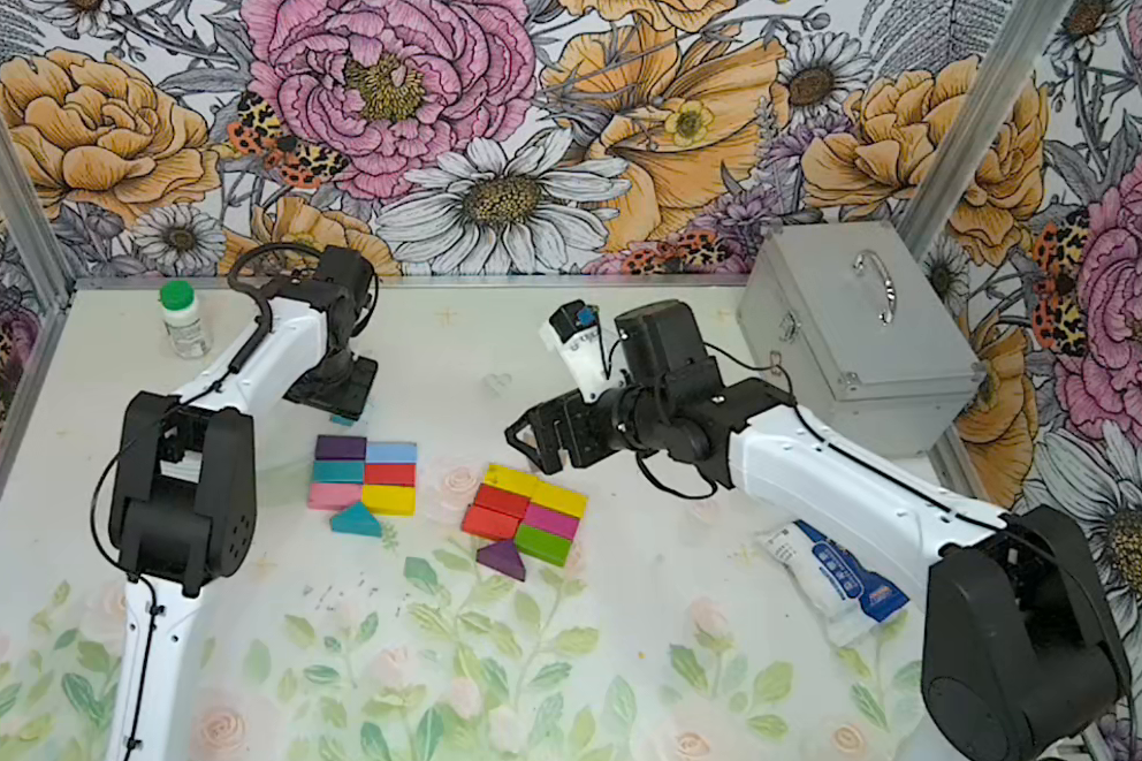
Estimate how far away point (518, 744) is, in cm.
84.6
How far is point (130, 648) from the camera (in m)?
0.647
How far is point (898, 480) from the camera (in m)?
0.550
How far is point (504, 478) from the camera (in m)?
1.026
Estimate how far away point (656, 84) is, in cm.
103.9
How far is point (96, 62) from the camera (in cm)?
101.4
